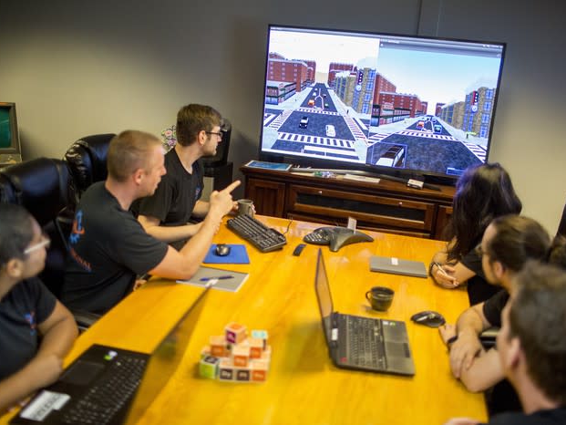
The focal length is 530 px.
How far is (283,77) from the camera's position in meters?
3.98

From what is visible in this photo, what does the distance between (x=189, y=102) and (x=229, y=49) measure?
55 centimetres

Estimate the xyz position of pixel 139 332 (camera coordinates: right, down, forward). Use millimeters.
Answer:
(-429, 359, 1570)

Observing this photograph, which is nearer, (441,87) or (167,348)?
(167,348)

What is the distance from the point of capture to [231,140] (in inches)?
175

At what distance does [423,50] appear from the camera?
149 inches

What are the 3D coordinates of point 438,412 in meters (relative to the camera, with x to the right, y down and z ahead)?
(0.40, 0.51, 1.35)

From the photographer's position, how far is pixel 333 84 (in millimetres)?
3952

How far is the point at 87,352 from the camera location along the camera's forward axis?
1428 mm

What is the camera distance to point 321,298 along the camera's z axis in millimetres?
1548

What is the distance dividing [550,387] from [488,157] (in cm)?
332

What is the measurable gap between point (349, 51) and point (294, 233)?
1.83 m

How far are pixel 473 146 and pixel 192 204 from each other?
7.17 feet

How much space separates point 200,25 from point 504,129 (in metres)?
2.52

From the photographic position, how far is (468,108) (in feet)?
12.5

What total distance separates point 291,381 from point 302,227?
1372 mm

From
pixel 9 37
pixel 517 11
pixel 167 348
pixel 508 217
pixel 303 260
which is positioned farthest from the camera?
pixel 9 37

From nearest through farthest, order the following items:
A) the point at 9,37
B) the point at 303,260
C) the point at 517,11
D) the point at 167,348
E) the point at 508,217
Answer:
the point at 167,348 < the point at 508,217 < the point at 303,260 < the point at 517,11 < the point at 9,37

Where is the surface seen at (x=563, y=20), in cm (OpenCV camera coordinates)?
(200, -137, 378)

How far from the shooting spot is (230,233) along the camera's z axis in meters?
2.54

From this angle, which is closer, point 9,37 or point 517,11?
point 517,11

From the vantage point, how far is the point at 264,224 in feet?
8.56
